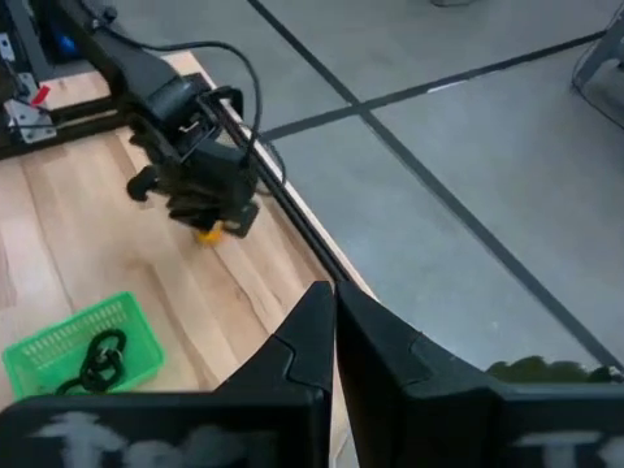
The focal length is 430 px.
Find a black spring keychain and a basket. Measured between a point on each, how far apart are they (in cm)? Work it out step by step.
Black spring keychain: at (102, 364), depth ~ 52.1 cm
Basket: at (44, 359), depth ~ 51.2 cm
Difference across the image ~ 6.7 cm
Depth difference = 52.1 - 51.2 = 0.9 cm
Distance = sqrt(difference across the image**2 + depth difference**2) = sqrt(6.7**2 + 0.9**2) = 6.8 cm
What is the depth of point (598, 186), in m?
2.125
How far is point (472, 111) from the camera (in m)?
2.345
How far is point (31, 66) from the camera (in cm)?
164.8
